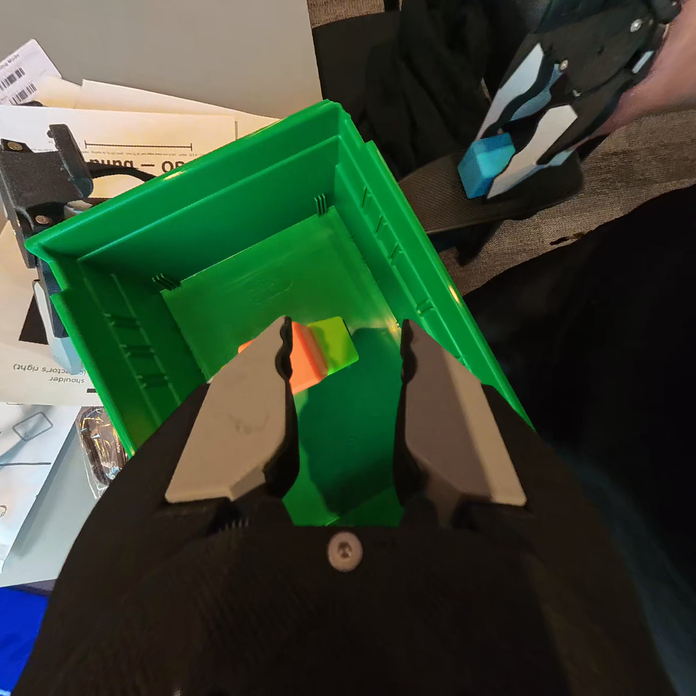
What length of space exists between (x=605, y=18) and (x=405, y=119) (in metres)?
0.338

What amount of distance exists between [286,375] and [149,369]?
156mm

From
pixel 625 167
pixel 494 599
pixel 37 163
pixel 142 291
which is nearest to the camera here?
pixel 494 599

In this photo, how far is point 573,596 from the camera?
0.048m

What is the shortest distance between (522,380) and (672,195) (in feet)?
0.535

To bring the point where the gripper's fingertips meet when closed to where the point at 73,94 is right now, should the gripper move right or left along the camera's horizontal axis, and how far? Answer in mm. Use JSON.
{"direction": "left", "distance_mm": 278}

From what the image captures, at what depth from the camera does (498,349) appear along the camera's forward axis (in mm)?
283

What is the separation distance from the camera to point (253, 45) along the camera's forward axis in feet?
0.964

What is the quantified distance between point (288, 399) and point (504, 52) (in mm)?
695

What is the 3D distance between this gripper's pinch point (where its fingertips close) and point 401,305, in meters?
0.109

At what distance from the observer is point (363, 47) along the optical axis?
0.588 meters

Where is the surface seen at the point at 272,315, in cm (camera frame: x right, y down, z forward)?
(-7.1, -3.0, 27.5)

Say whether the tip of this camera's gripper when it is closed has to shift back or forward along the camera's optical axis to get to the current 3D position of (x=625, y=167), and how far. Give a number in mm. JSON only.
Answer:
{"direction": "forward", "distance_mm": 885}

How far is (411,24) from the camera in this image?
1.476 feet

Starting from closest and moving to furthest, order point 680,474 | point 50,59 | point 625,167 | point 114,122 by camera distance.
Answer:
1. point 680,474
2. point 114,122
3. point 50,59
4. point 625,167

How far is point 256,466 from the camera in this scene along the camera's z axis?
68mm

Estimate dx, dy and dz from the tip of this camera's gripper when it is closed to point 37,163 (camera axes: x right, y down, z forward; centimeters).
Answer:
(-18.7, -9.6, 2.4)

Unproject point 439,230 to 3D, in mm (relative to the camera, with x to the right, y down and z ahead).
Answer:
(107, -138, 342)

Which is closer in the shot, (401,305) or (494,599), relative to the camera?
(494,599)

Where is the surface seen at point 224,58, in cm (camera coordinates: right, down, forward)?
(-12.5, -29.1, 29.4)

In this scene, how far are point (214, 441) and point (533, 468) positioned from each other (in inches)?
3.01

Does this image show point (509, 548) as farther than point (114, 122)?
No

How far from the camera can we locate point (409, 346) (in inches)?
4.34

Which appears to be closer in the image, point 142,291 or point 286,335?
point 286,335

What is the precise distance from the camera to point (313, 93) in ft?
0.951

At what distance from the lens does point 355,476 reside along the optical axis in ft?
0.887

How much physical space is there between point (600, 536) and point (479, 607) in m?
0.031
